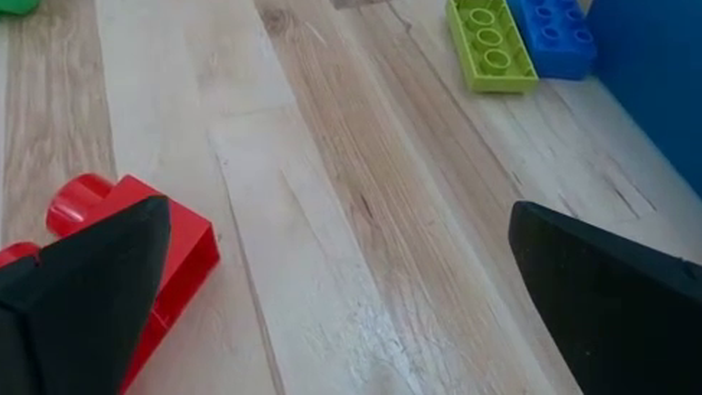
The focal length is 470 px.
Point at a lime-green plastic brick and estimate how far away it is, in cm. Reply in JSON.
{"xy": [498, 69], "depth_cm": 23.3}
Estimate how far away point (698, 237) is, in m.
0.196
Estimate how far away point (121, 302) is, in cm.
8.3
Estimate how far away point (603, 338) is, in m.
0.079
